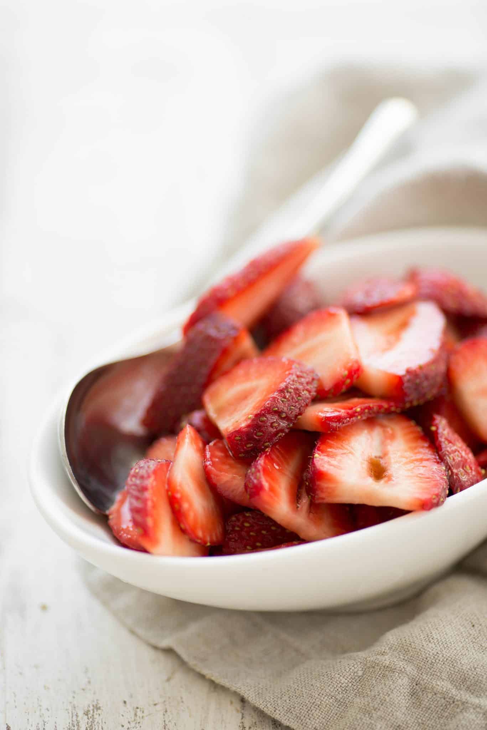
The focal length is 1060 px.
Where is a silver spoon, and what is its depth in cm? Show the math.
Pixel: (138, 376)
Opposite edges: (68, 475), (404, 101)
Size in the image = √((404 - 68)² + (475 - 101)²) = 503 px
Actual size ≈ 15.0 cm
Depth = focal length · actual size / size in the image = 1060 · 15.0 / 503 = 31.6 cm
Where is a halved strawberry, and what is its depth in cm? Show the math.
Pixel: (378, 466)
Opposite edges: (311, 463), (444, 468)
Size in the image = √((444 - 311)² + (468 - 463)²) = 133 px
Actual size ≈ 3.3 cm
Depth = focal length · actual size / size in the image = 1060 · 3.3 / 133 = 26.3 cm
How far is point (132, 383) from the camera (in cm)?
31.8
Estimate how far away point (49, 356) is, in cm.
40.2
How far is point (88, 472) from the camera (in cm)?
29.3
